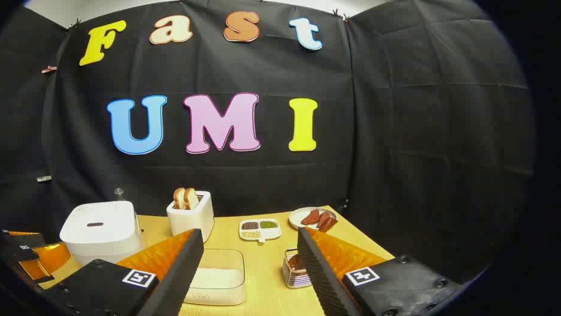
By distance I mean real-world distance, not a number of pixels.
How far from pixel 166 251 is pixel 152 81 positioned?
0.929m

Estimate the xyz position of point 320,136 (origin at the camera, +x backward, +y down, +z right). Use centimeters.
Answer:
(-106.6, -13.2, 22.9)

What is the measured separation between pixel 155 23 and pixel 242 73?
24.01 inches

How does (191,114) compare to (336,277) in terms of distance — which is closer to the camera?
(336,277)

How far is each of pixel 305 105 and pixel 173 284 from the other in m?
1.039

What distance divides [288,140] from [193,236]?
89.6 cm

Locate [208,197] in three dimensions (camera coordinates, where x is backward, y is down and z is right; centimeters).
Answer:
(-68.8, 17.5, -26.9)

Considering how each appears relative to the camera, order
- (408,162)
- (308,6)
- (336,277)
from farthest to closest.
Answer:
(308,6), (408,162), (336,277)

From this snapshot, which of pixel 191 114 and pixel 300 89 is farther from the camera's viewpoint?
pixel 300 89

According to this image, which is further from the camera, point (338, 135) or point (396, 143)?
point (338, 135)

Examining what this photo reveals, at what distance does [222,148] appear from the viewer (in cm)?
87.4

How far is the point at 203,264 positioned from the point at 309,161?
78.9 cm

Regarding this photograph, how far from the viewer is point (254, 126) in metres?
0.919

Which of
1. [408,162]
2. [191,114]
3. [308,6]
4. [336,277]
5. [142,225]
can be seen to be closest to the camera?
[336,277]

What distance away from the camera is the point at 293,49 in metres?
0.951

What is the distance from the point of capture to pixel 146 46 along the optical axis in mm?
638

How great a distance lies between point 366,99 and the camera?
3.593 feet

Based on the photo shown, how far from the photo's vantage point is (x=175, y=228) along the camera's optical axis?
54.1cm

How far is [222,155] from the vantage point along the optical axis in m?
0.879

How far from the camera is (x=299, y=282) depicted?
1.248ft

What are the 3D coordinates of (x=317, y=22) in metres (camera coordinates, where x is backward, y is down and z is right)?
(-1.003, -1.035, 0.304)

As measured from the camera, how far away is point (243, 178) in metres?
0.930

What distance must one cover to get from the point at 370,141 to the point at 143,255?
3.901 ft
